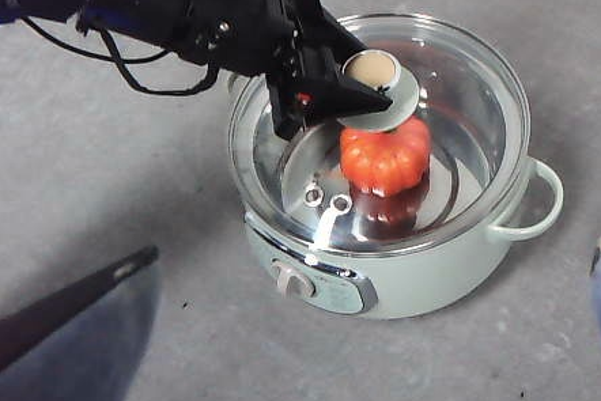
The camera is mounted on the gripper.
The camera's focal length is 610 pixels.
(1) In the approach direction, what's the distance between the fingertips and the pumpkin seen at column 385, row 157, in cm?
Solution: ~34.9 cm
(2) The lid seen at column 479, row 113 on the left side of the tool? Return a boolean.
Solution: false
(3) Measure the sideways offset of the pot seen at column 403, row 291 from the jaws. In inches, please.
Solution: right 0.7 in
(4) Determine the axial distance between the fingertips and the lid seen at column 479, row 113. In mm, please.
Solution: ~391 mm
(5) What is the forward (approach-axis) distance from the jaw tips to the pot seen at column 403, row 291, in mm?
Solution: ~275 mm
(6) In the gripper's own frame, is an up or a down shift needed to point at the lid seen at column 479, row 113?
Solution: down
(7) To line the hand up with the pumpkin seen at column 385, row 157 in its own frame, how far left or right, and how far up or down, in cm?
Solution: right 0.6 cm, down 11.9 cm
